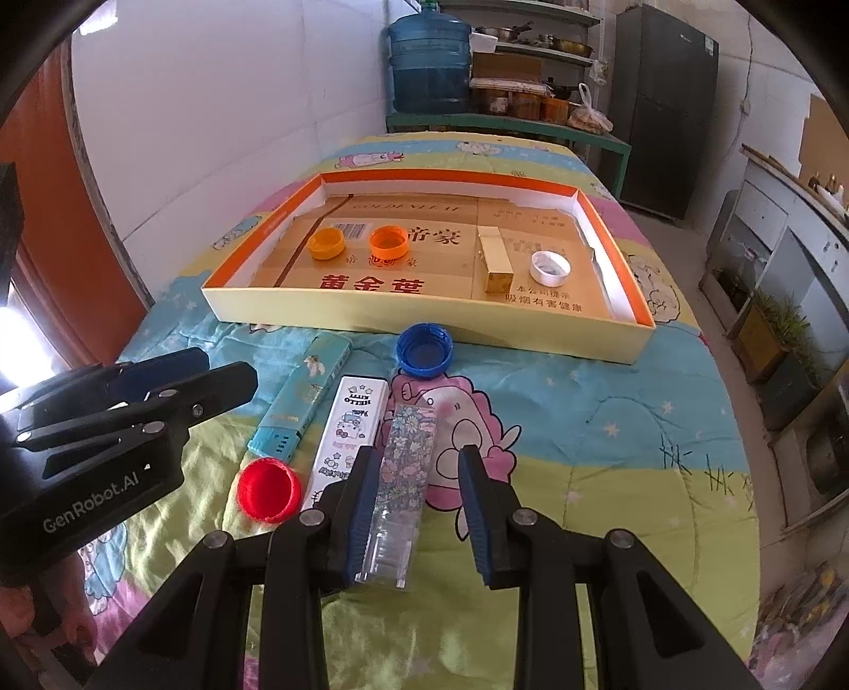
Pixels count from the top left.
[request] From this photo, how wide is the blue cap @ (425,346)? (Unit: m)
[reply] 0.031 m
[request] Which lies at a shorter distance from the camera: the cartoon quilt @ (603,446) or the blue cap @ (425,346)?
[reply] the cartoon quilt
